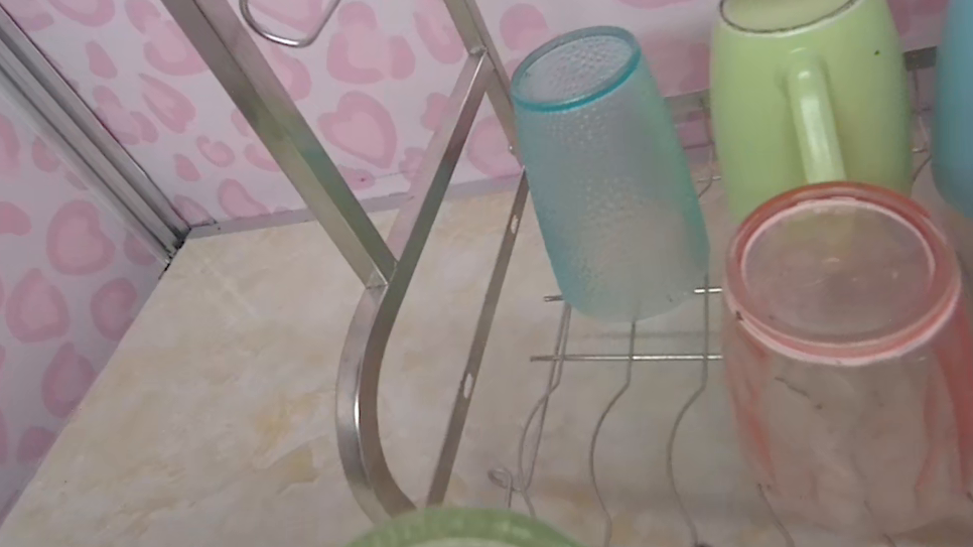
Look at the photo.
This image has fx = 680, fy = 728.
<question>Would the green mug survive a crop that discards the left half of the image?</question>
<answer>yes</answer>
<question>If I tell a helper to swap the pale blue tumbler located at (612, 175) with the green mug, in which direction would they carry the green mug across the image, left or right?</question>
<answer>left</answer>
<question>To touch the orange-pink tumbler located at (842, 359), would the camera have to travel farther than the pale blue tumbler located at (612, 175) is from it?</question>
<answer>no</answer>
<question>If I put my fingers on the right side of the pale blue tumbler located at (612, 175), from the camera's view, are they between the pale blue tumbler located at (612, 175) and the orange-pink tumbler located at (842, 359)?</question>
<answer>yes</answer>
